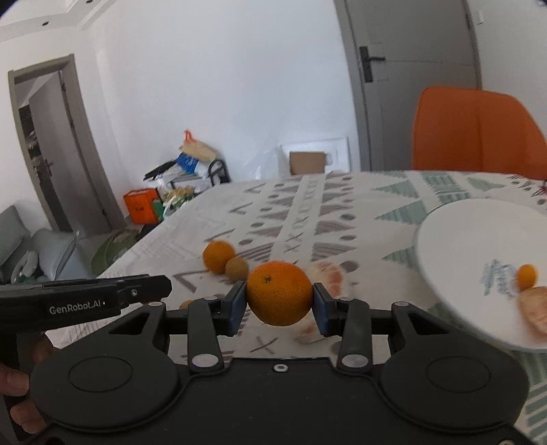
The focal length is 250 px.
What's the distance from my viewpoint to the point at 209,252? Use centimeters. That's 27.3 centimeters.
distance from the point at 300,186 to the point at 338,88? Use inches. It comes to 49.7 inches.
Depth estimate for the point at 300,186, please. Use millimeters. Depth: 457 millimeters.
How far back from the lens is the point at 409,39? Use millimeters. Approximately 1074 millimeters.
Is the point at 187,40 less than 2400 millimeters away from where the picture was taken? yes
